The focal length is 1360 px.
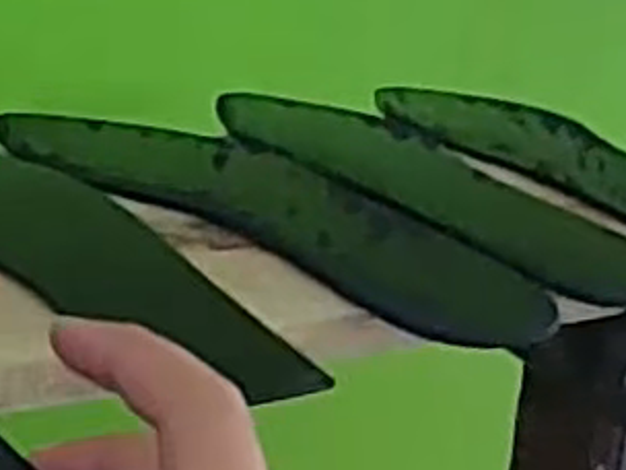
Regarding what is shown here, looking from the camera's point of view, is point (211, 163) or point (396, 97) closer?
point (211, 163)

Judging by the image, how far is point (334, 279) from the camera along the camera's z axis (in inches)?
14.89

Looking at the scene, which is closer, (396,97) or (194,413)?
(194,413)

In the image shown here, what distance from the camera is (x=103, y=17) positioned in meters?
0.848

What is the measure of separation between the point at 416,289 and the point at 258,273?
45 millimetres

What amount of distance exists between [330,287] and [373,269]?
16 mm

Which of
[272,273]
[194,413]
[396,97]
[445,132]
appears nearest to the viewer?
[194,413]

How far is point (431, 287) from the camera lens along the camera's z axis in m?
0.375

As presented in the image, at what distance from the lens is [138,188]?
0.429 metres

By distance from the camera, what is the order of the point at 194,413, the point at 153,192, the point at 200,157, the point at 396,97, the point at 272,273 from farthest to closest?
1. the point at 396,97
2. the point at 200,157
3. the point at 153,192
4. the point at 272,273
5. the point at 194,413

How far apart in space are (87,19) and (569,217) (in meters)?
0.477

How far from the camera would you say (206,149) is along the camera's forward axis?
479 millimetres

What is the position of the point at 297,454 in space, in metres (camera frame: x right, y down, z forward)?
(-0.009, 0.122, 0.757)

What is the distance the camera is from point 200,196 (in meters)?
0.426

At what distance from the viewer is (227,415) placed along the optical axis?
0.243 m

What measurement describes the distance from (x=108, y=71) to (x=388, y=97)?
11.72 inches

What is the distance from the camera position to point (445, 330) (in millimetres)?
361

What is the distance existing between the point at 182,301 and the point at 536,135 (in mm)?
230

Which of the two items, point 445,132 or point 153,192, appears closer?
point 153,192

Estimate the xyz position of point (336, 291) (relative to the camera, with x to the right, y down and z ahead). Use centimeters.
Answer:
(0.6, 1.6, 37.3)

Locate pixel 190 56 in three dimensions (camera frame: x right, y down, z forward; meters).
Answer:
(-0.077, -0.112, 0.851)

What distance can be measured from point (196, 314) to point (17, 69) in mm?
536

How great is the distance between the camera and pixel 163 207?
41.7 centimetres
